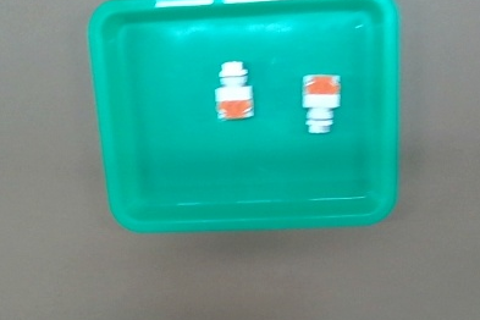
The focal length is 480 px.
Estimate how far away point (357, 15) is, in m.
0.521
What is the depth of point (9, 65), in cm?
54.8
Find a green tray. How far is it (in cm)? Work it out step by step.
Position in the image: (185, 169)
Edge pixels: (97, 116), (397, 103)
Apparent size = √((397 - 97)² + (116 - 103)²) = 300 px
Actual size ≈ 33.0 cm
Depth = focal length × actual size / apparent size = 480 × 33.0 / 300 = 52.8 cm
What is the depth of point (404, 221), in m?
0.571
